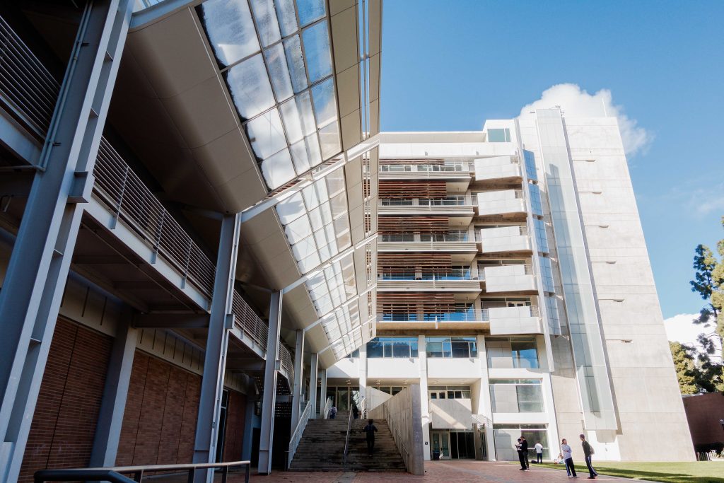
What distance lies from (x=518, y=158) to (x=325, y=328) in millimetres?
23690

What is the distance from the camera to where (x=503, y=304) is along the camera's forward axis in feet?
130

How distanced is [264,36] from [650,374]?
38866mm

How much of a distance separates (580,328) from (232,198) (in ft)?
109

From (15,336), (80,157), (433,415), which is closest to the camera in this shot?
(15,336)

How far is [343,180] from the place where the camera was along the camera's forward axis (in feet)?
53.5

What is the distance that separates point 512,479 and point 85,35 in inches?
597

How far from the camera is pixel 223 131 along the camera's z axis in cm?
979

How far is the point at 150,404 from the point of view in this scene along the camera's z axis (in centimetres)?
1405

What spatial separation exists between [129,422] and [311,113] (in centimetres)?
914

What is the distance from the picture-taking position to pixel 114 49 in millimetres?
6645

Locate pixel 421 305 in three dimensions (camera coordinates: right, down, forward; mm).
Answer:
(4692, 4997, 38844)

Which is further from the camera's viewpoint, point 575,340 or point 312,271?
point 575,340

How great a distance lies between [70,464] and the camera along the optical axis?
10.2 m

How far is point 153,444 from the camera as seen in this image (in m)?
14.2

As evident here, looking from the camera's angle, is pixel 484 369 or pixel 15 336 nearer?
pixel 15 336

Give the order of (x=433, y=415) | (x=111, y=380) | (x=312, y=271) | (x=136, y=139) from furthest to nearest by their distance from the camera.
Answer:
(x=433, y=415) > (x=312, y=271) > (x=111, y=380) > (x=136, y=139)

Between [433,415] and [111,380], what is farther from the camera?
[433,415]

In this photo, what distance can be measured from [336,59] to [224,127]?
3016 mm

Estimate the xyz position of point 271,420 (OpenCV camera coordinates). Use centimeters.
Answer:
(-318, 630, 1742)

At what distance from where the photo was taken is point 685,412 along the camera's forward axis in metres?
37.9

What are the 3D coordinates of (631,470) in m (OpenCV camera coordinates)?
(10.98, 9.33, 20.14)

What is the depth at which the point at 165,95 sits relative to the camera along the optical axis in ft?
27.5
